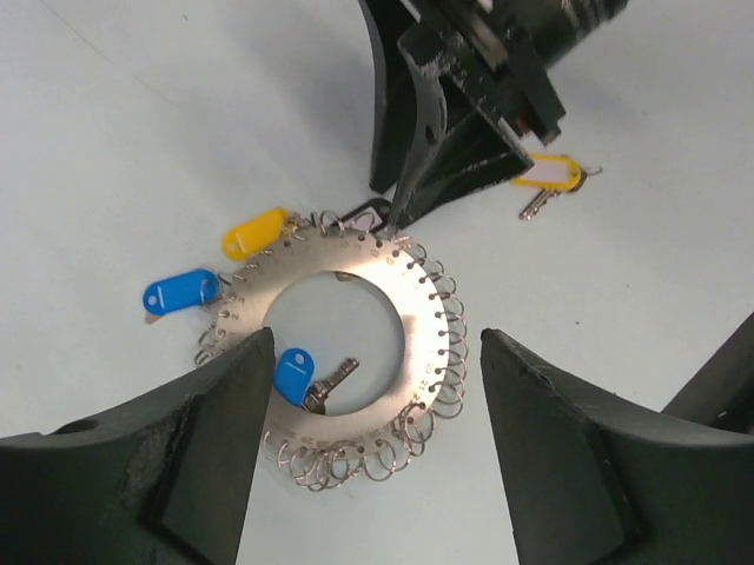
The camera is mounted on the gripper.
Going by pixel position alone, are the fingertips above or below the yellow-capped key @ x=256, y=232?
The fingertips appear below the yellow-capped key @ x=256, y=232 in the shot.

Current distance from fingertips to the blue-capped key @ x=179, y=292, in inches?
The fingertips are 7.1 in from the blue-capped key @ x=179, y=292.

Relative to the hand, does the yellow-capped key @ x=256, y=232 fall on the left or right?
Should be left.

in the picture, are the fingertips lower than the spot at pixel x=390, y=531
No.

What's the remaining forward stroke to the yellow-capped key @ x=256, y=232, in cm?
That'd be 12.9 cm.

